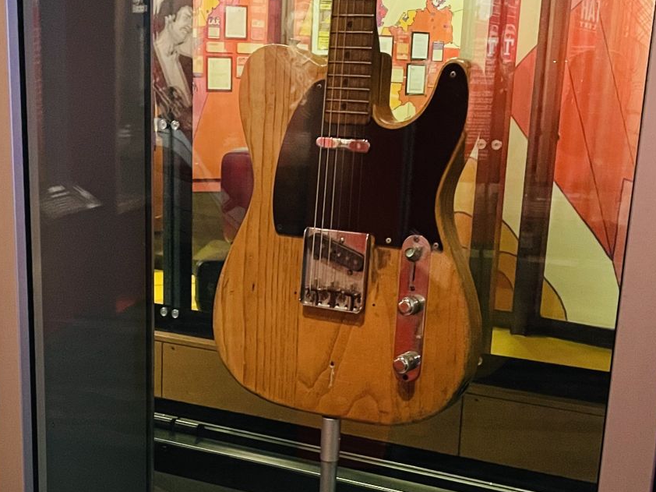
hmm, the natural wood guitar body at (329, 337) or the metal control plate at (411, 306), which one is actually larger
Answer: The natural wood guitar body
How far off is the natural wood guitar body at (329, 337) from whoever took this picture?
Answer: 5 ft
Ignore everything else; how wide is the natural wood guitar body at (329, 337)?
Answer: 1 ft
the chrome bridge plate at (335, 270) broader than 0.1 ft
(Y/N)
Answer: Y
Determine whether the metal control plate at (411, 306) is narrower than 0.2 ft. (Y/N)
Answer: Y
